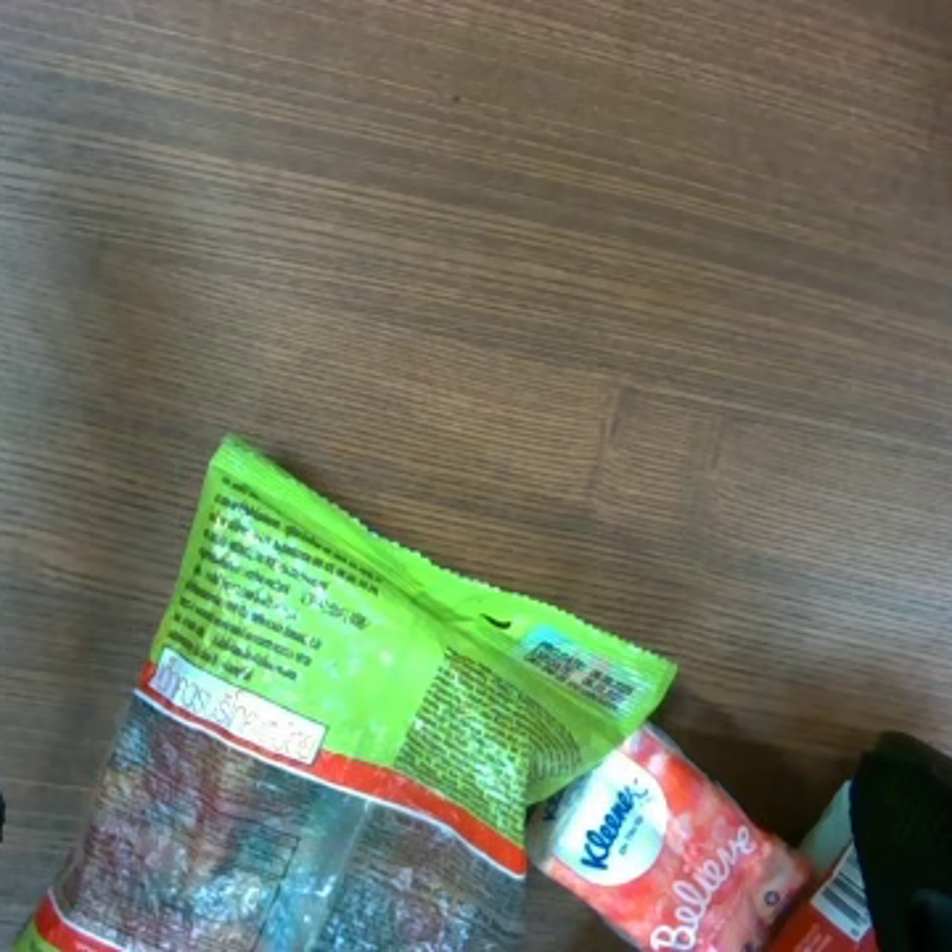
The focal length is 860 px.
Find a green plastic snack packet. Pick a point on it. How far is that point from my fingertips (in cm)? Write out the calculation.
Where the fingertips would meet: pixel (422, 781), depth ≈ 9.5 cm
Green plastic snack packet: pixel (379, 702), depth ≈ 22.2 cm
Ahead = object depth - fingertip depth = 22.2 - 9.5 = 12.7 cm
Right of the fingertips ≈ -1.2 cm
Down from the fingertips ≈ 2.4 cm
Distance = sqrt(ahead^2 + right^2 + down^2) = sqrt(12.7^2 + (-1.2)^2 + 2.4^2) = 13.0 cm
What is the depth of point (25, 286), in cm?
24.9
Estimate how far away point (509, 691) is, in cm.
22.6
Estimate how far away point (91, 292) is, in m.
0.252
